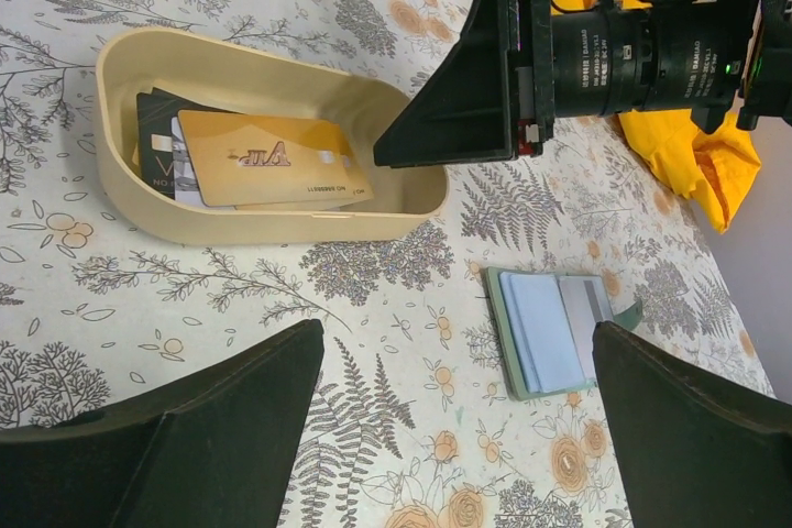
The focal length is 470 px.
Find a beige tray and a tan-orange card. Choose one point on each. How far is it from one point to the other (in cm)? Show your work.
Beige tray: pixel (231, 77), depth ≈ 26.3 cm
Tan-orange card: pixel (266, 160), depth ≈ 25.6 cm
Gap across the image ≈ 5.3 cm
Depth gap = 26.3 - 25.6 = 0.7 cm
Total distance = sqrt(gap across the image^2 + depth gap^2) = sqrt(5.3^2 + 0.7^2) = 5.3 cm
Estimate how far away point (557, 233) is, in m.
0.464
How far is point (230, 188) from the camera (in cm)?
23.7
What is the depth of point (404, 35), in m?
0.425
